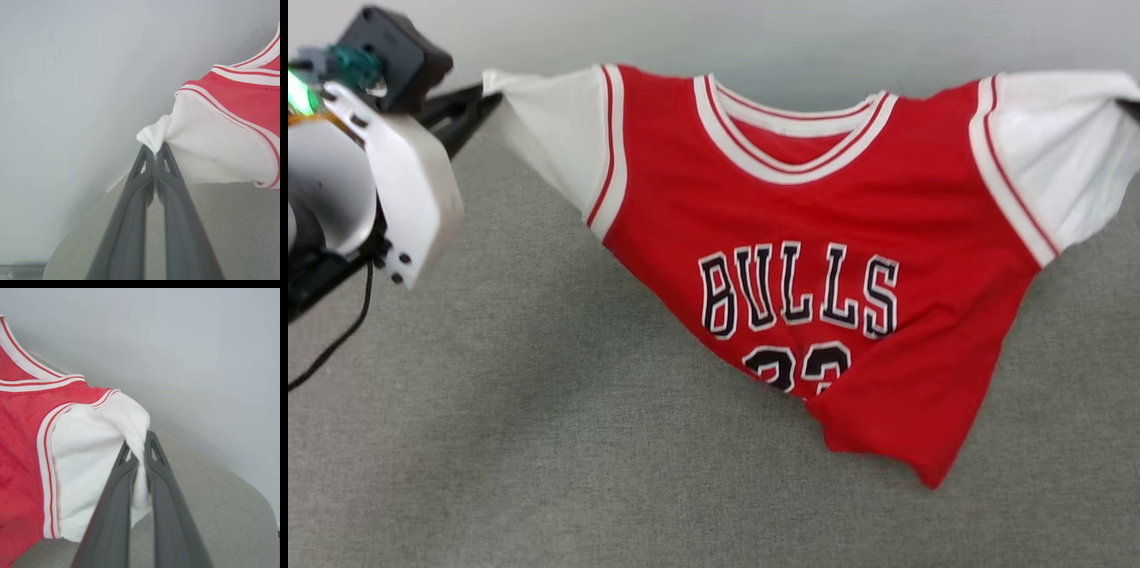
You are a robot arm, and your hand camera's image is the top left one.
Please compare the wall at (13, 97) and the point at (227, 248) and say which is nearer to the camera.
The point at (227, 248).
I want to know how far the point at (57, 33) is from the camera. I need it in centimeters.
39.7 centimeters.
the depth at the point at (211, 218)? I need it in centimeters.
31.4 centimeters.
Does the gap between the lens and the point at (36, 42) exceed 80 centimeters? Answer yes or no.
No.
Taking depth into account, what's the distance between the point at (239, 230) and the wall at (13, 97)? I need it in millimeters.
520 millimeters.
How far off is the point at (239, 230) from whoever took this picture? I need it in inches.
11.2 inches.
